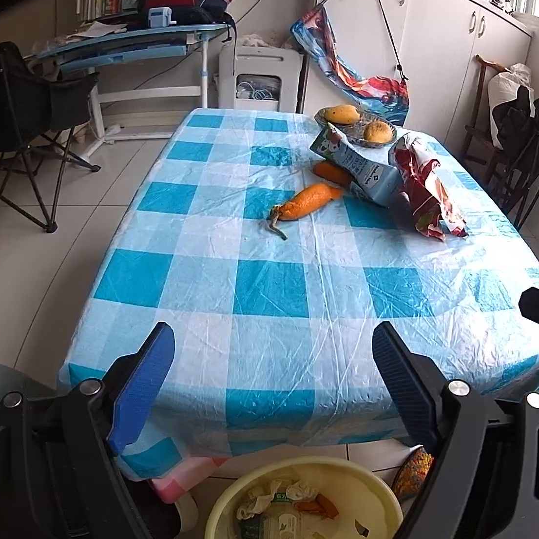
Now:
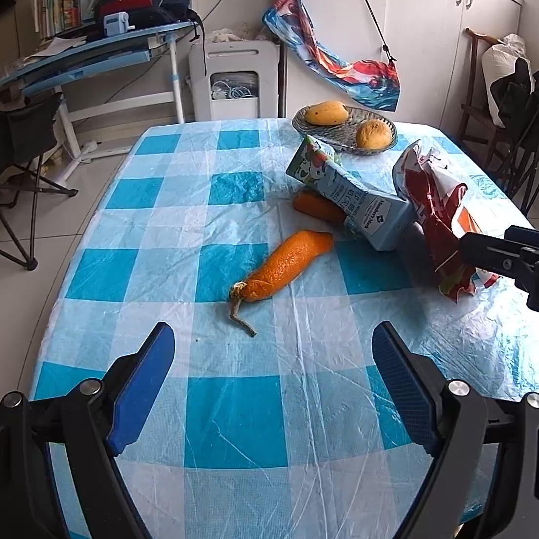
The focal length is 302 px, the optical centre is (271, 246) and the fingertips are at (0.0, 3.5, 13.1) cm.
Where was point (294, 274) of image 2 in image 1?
[314, 207]
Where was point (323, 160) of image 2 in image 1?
[338, 139]
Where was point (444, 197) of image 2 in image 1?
[421, 165]
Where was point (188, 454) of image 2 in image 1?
[236, 306]
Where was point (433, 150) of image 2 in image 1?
[418, 138]
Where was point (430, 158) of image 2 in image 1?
[414, 142]
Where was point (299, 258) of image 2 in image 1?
[319, 196]
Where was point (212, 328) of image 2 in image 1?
[256, 233]
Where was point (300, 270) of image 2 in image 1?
[319, 206]
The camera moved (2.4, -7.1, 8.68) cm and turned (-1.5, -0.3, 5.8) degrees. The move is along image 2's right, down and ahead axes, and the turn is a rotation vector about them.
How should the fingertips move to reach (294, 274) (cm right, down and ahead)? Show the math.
Match in image 1: (314, 207)
Lens distortion: small
Corrected for the turn = (314, 207) rotated by (1.5, 0.3, -5.8) degrees = (311, 195)
Shift in y = 195 - 274 = -79 px
Pixels from centre = 195 - 246 = -51 px
Depth = (focal length × move down - pixels from centre × move ahead) / shift = (302 × (-7.1) - (-51) × 8.68) / (-79) = (-2144.2 - (-442.68)) / (-79) = -1701.52 / (-79) = 21.5 cm
Right of the camera = (x - centre x) × depth / focal length = (294 - 271) × 21.5 / 302 = 1.6 cm
Down from the camera = (y - centre y) × depth / focal length = (274 - 246) × 21.5 / 302 = 2.0 cm
Offset = (right, down, depth) - fingertips = (1.6, 2.0, 21.5) - (0.0, 3.5, 13.1) = (1.6, -1.5, 8.4) cm
Between the fingers? no
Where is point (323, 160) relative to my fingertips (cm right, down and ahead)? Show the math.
Match in image 1: (338, 139)
Lens distortion: too large to triangulate
Estimated depth ≈ 24.6 cm
Right of the camera ≈ 4.4 cm
Down from the camera ≈ -7.3 cm
Offset = (right, down, depth) - fingertips = (4.4, -7.3, 24.6) - (0.0, 3.5, 13.1) = (4.4, -10.8, 11.5) cm
Between the fingers? no
